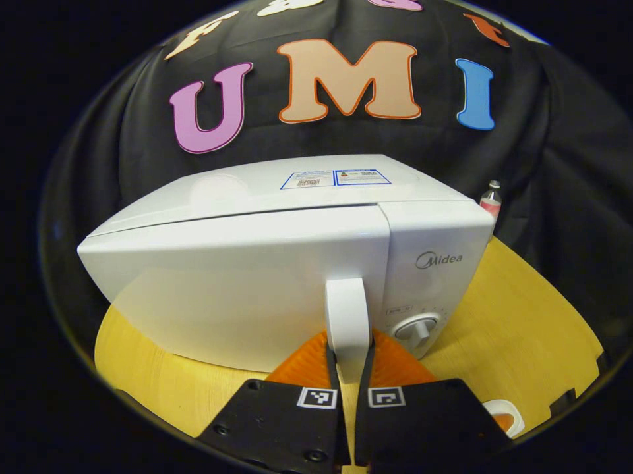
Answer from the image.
Operator: Please tell me the depth of the spot at pixel column 389, row 278 as seen from the camera. [inches]
Robot: 4.4 inches
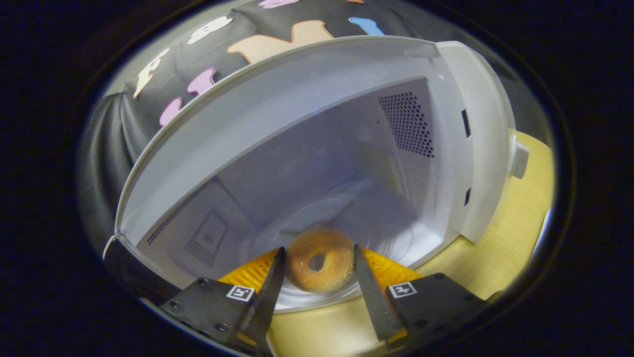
Operator: Please tell me the depth of the spot at pixel column 413, row 105 as seen from the camera. [inches]
Robot: 3.2 inches
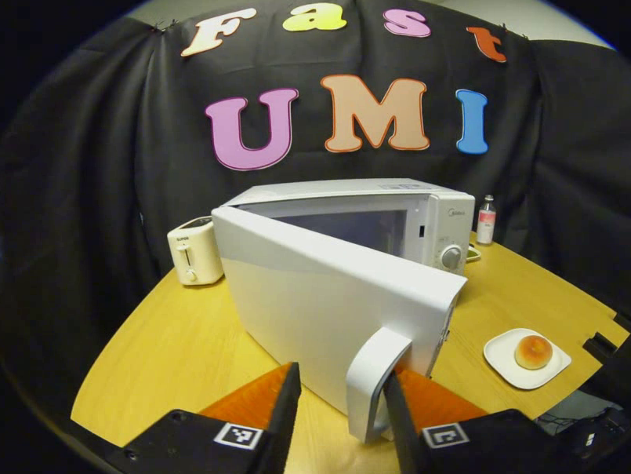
Operator: Please tell me the depth of the spot at pixel column 193, row 133 as seen from the camera. [inches]
Robot: 27.3 inches
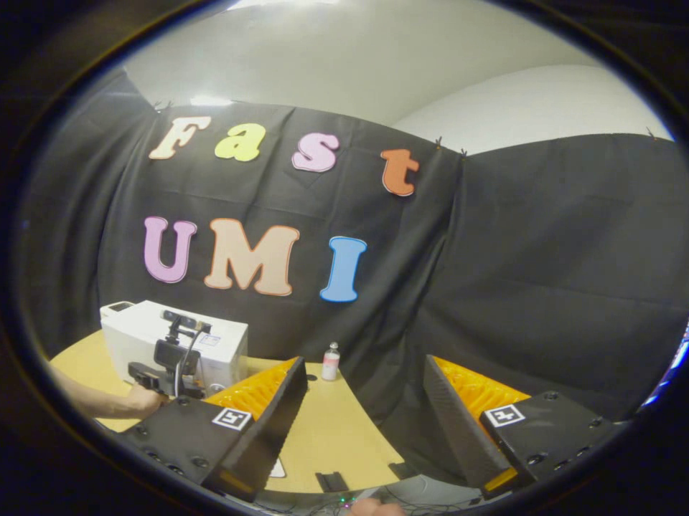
Operator: Please tell me the depth of the small bottle at pixel column 330, row 360 as seen from the camera. [inches]
Robot: 32.6 inches
